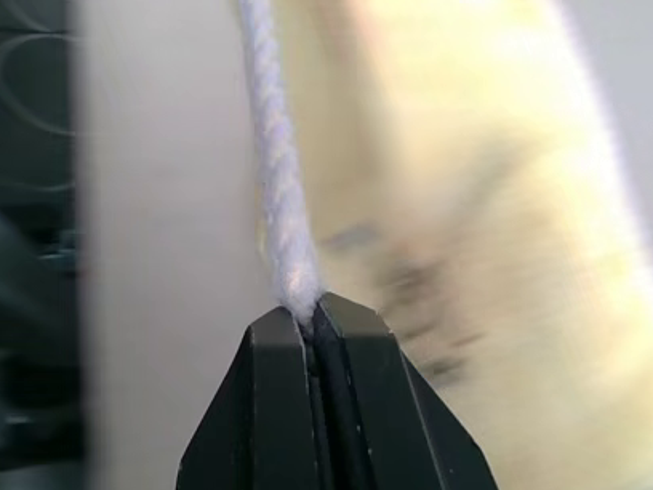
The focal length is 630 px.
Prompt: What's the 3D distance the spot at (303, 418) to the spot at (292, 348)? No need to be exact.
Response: The actual distance between the spot at (303, 418) and the spot at (292, 348) is close to 1 cm.

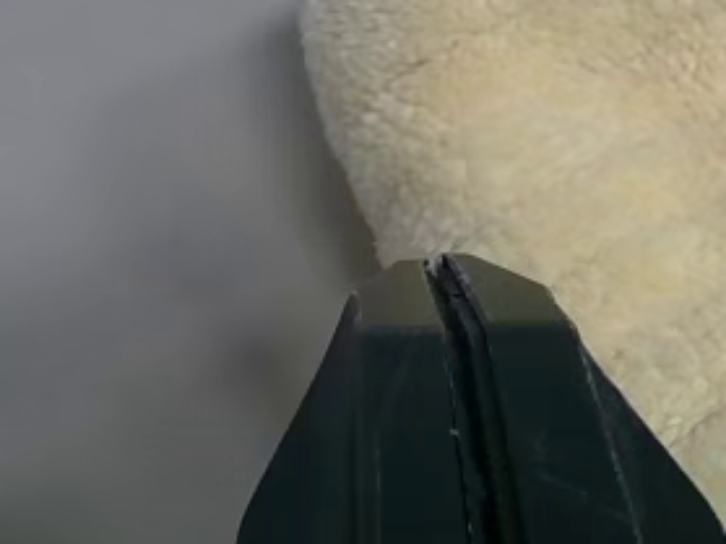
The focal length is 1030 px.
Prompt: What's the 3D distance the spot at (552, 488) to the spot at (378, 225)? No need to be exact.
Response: The actual distance between the spot at (552, 488) and the spot at (378, 225) is close to 6 cm.

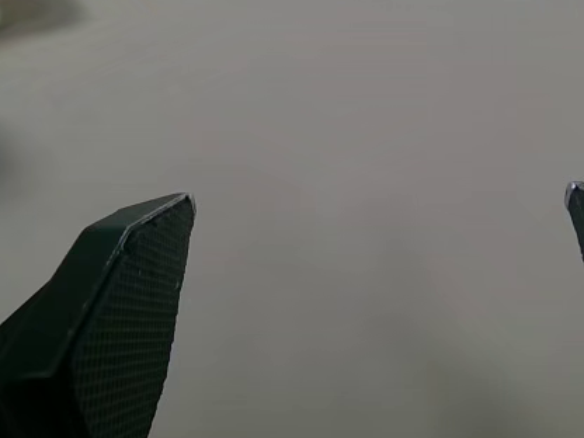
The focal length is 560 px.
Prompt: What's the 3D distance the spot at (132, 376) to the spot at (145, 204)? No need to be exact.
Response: The actual distance between the spot at (132, 376) and the spot at (145, 204) is close to 3 cm.

